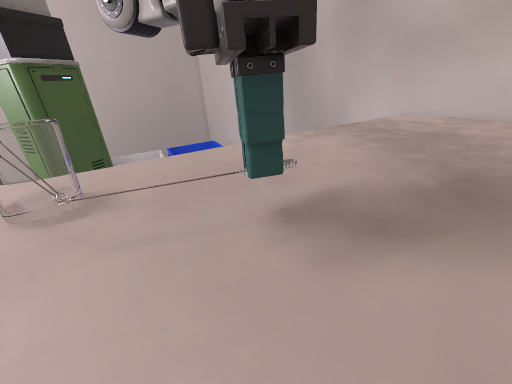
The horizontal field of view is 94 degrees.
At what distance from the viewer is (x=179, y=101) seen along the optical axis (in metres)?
2.729

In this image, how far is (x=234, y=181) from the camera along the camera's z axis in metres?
0.302

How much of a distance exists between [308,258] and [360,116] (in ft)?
2.823

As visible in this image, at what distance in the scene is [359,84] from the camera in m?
0.851

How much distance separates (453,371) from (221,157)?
0.365 metres

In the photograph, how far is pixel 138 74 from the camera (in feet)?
8.131

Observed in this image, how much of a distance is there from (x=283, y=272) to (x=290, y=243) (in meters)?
0.030

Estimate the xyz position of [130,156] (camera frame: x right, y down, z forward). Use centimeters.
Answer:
(-105.8, -29.9, 201.7)

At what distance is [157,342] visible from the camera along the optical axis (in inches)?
4.59

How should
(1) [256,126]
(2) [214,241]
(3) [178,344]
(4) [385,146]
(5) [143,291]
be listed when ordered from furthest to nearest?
(4) [385,146] → (2) [214,241] → (1) [256,126] → (5) [143,291] → (3) [178,344]

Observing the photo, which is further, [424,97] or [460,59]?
[424,97]

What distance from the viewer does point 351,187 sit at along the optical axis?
0.259 m

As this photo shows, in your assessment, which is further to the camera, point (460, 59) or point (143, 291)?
point (460, 59)

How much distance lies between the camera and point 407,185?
0.252 meters

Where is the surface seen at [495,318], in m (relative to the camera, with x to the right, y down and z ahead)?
(0.114, 0.060, 0.114)

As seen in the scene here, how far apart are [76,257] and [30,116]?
29.79 inches

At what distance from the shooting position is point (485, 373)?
0.094 meters

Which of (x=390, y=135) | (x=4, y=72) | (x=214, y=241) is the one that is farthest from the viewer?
(x=4, y=72)

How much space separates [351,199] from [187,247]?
158 millimetres

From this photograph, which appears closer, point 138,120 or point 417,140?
point 417,140

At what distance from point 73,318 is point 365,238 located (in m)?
0.191

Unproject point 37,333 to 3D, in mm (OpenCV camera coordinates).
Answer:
(-115, 75, 126)

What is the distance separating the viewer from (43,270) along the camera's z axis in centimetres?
17.3
